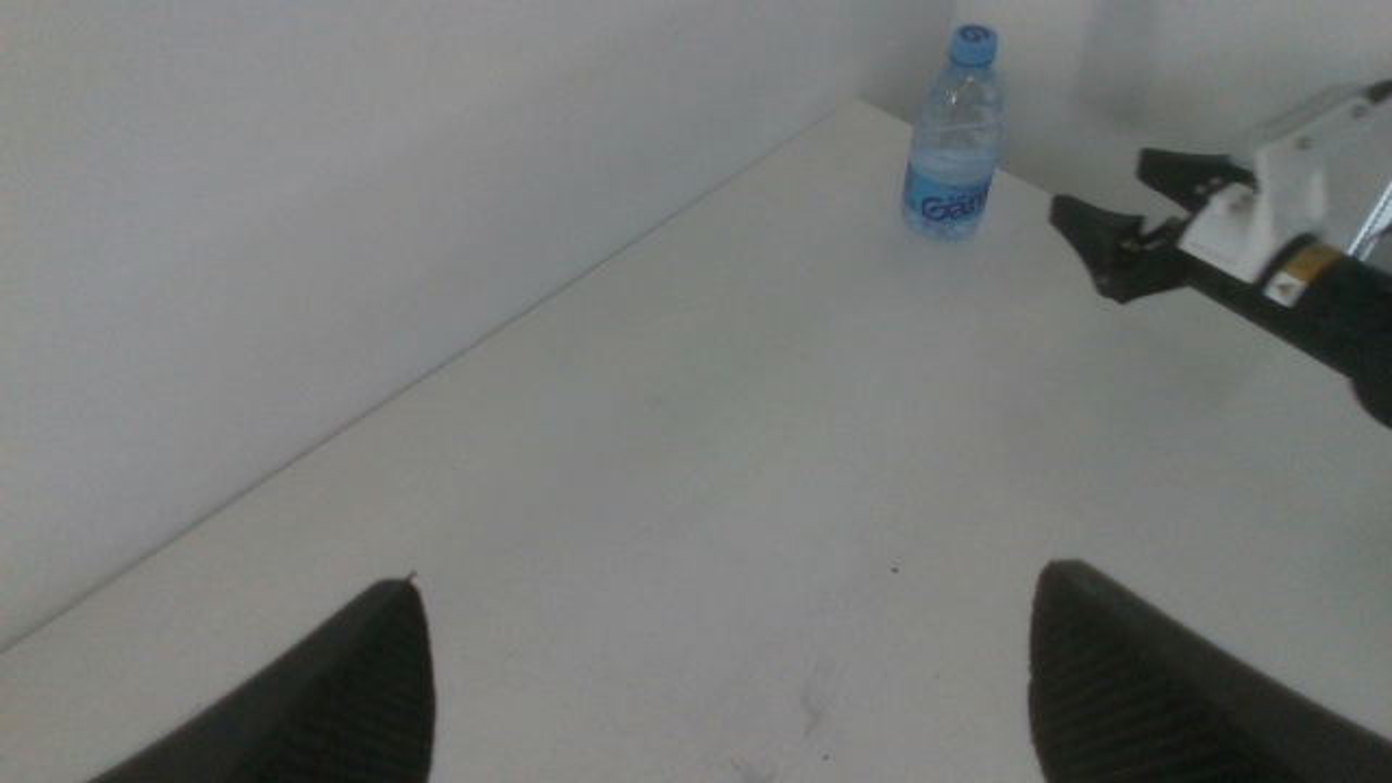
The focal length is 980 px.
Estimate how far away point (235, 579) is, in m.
0.628
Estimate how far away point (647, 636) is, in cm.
58.5
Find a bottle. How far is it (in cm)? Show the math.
Pixel: (953, 151)
Edge pixels: (917, 123), (998, 139)
Apparent size = √((998 - 917)² + (139 - 123)²) = 83 px
Physical size ≈ 5.9 cm
Depth = focal length · physical size / apparent size = 980 · 5.9 / 83 = 69.7 cm
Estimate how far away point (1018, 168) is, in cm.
102.2
